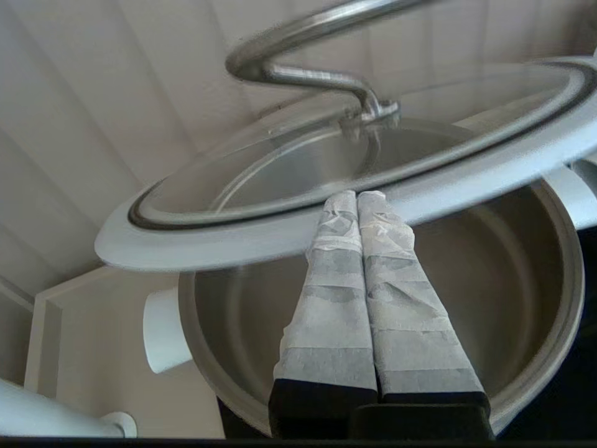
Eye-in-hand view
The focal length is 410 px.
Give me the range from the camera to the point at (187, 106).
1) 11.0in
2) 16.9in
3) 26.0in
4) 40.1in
2

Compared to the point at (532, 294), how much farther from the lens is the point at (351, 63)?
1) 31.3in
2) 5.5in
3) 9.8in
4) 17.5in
2

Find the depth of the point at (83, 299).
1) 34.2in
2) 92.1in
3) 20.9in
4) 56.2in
3

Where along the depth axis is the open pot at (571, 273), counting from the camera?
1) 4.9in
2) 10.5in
2

